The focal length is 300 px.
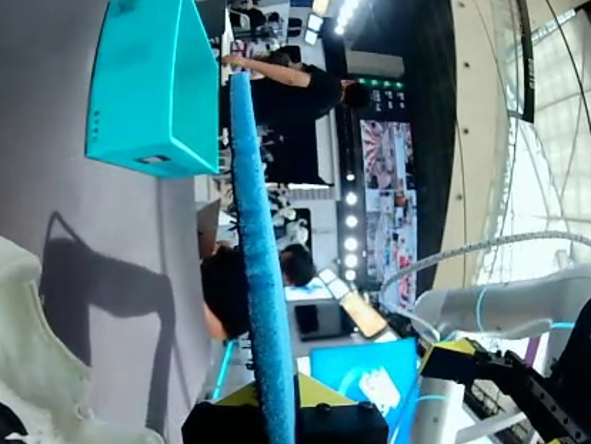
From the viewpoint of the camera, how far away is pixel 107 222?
42.1 cm

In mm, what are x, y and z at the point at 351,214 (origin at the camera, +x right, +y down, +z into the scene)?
(1268, -172, 6742)

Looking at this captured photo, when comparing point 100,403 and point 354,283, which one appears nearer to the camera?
point 100,403

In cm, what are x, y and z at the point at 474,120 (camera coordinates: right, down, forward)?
(340.0, -203.7, 483.4)

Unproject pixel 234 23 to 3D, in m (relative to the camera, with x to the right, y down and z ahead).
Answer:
(-1.066, -3.699, 4.623)

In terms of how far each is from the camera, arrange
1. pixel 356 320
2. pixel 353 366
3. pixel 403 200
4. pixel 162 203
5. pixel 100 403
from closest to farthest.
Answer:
pixel 100 403 < pixel 162 203 < pixel 353 366 < pixel 356 320 < pixel 403 200

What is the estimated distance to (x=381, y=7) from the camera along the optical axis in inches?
206.47

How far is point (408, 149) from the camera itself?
6.453 m

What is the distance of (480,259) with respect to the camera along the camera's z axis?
5146mm

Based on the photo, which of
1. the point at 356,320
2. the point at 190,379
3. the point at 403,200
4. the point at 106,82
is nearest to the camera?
the point at 106,82

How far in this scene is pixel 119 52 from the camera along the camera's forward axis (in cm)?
35.0

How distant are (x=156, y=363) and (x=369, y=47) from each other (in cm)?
705.3

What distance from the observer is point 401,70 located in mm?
6127

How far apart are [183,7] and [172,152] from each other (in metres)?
0.293

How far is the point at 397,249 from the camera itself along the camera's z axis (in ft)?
21.637

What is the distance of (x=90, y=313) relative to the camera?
34.1cm

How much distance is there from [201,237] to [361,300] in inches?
226.23

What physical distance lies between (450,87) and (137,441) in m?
6.419

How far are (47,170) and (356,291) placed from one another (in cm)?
669.7

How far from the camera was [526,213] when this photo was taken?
4394 mm

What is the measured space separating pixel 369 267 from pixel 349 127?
3.201 metres

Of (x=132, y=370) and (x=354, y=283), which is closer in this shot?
(x=132, y=370)

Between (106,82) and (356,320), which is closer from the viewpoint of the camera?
(106,82)
